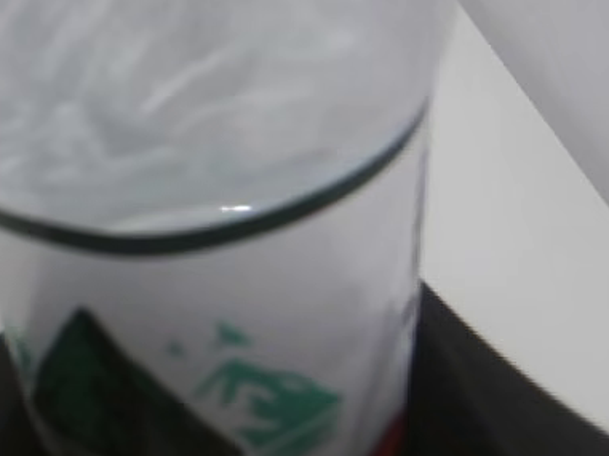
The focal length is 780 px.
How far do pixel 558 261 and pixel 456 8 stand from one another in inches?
5.16

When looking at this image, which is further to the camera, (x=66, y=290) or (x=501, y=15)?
(x=501, y=15)

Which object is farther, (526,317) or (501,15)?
(501,15)

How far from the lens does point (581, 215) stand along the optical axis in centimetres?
35.5

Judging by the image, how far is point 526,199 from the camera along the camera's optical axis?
335 millimetres

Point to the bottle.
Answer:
(189, 271)

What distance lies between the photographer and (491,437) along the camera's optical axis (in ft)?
0.254

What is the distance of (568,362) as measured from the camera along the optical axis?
0.971ft

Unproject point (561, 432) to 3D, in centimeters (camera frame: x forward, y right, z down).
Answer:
(7.9, 2.4, 1.9)

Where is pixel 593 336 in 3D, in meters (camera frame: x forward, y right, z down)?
(0.313, 0.108, 0.040)

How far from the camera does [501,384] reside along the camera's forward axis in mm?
87

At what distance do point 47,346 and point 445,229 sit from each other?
21.7 centimetres

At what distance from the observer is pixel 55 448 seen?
91 mm

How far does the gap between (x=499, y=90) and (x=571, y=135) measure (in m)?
0.037

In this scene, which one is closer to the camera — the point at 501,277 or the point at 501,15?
the point at 501,277

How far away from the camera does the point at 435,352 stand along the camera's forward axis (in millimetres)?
93

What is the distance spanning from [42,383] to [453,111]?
0.274 meters

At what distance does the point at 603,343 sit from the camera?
1.031ft
